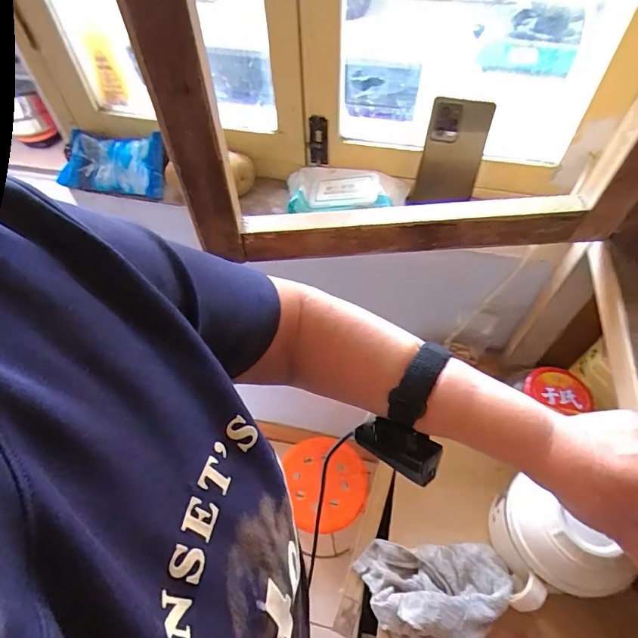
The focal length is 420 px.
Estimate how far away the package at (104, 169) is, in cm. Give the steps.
Endpoints: (65, 154), (164, 166)
True size ≈ 15.3 cm
Apparent size = √((164 - 65)² + (166 - 154)²) = 100 px
Distance from the camera = focal length × true size / apparent size = 420 × 15.3 / 100 = 64.3 cm
